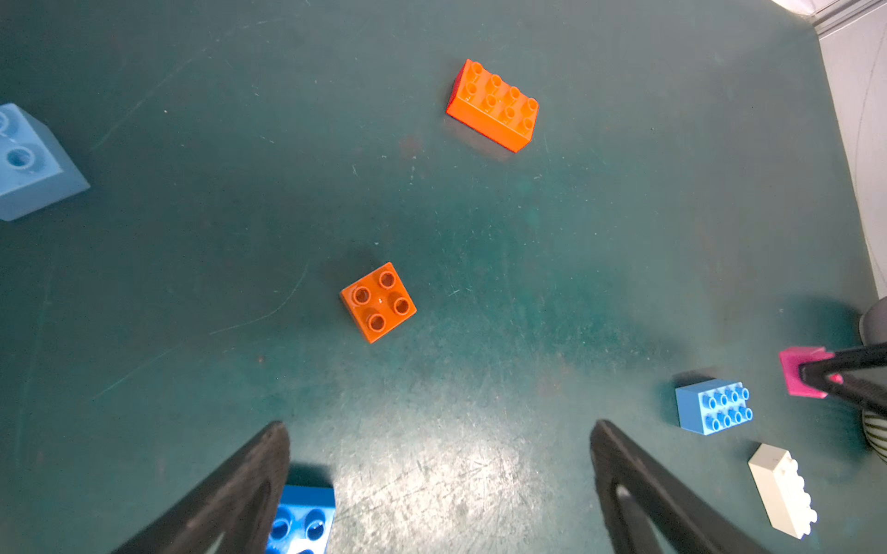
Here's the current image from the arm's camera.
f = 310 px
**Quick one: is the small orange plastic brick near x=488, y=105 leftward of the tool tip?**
no

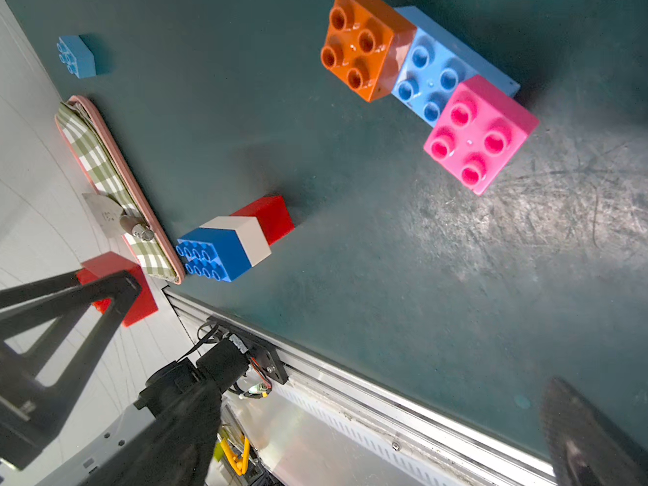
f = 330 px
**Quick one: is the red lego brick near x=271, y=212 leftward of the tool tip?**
yes

